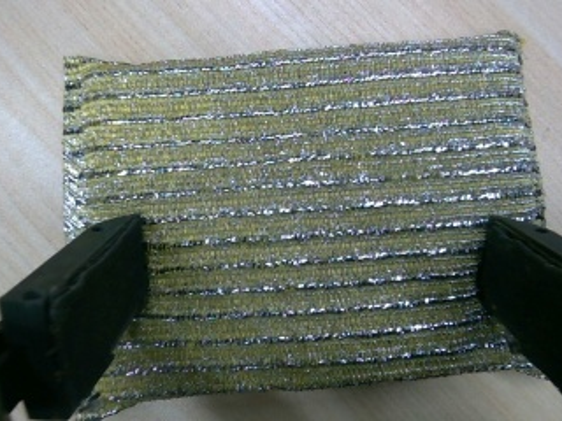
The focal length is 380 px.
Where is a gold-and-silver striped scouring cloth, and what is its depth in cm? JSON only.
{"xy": [317, 167], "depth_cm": 10.4}
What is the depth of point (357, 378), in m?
0.10
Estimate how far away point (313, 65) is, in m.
0.11
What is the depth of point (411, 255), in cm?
10.2
